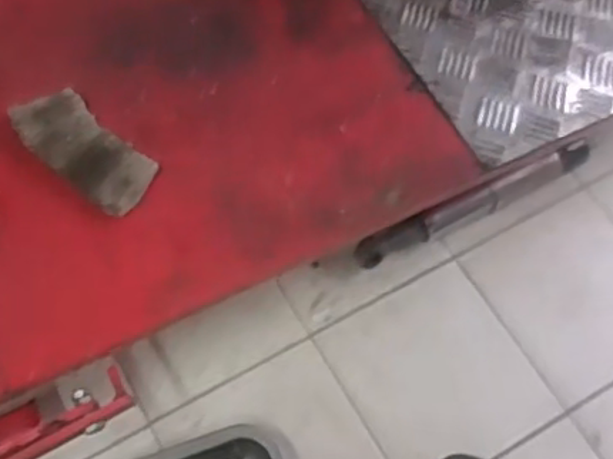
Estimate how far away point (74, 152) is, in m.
0.770
